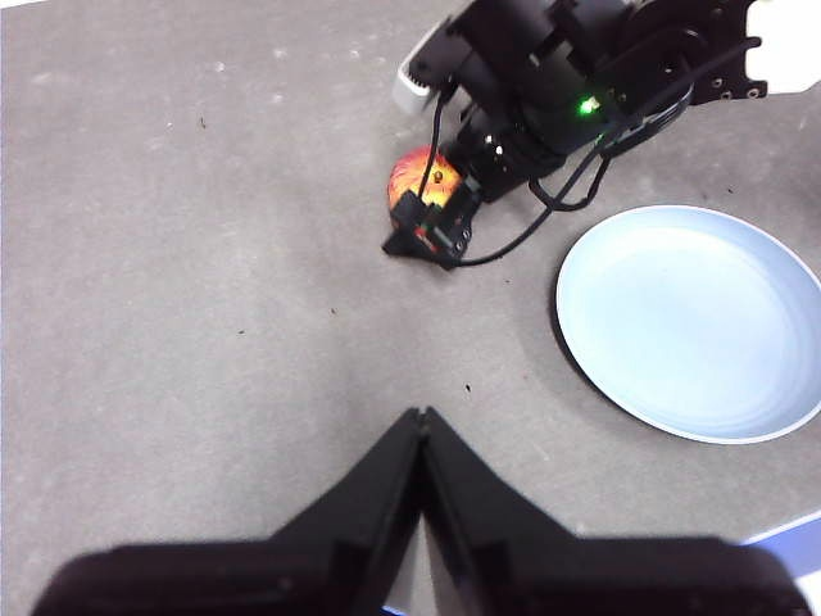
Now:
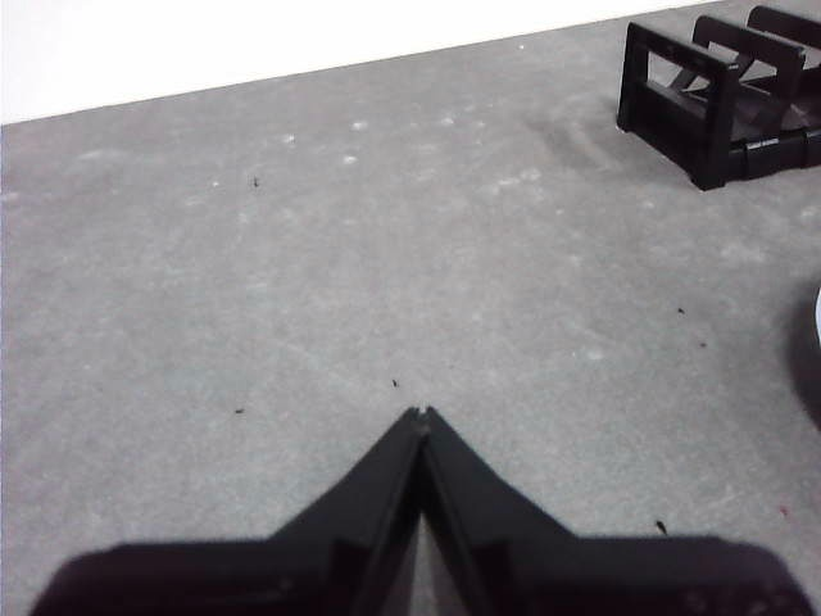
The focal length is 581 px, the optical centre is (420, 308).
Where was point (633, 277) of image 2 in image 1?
[477, 229]
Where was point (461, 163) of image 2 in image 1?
[367, 109]
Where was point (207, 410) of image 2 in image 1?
[221, 331]
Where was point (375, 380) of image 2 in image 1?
[320, 308]
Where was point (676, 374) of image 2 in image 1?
[490, 300]
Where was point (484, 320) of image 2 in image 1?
[385, 263]
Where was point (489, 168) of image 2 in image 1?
[388, 117]
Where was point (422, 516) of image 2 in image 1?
on the gripper
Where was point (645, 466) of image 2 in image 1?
[465, 356]
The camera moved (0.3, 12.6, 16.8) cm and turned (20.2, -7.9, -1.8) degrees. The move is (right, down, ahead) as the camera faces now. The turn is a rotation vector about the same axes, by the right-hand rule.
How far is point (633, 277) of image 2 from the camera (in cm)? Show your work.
Same point in image 1: (477, 229)
Lens distortion: small
Without the rotation = (477, 229) rotated by (-20.2, 7.9, 1.8) degrees = (561, 440)
Disparity in y = 440 − 277 = 163 px
Pixels from centre = 440 − 308 = 132 px
Depth = (focal length × move down − pixels from centre × move ahead) / disparity = (581 × 12.6 − 132 × 16.8) / 163 = (7320.6 − 2217.6) / 163 = 5103 / 163 = 31.3 cm
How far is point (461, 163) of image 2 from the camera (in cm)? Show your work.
Same point in image 1: (367, 109)
Lens distortion: small
Without the rotation = (367, 109) rotated by (-20.2, 7.9, 1.8) degrees = (452, 321)
Disparity in y = 321 − 163 = 158 px
Pixels from centre = 321 − 308 = 13 px
Depth = (focal length × move down − pixels from centre × move ahead) / disparity = (581 × 12.6 − 13 × 16.8) / 158 = (7320.6 − 218.4) / 158 = 7102.2 / 158 = 45.0 cm
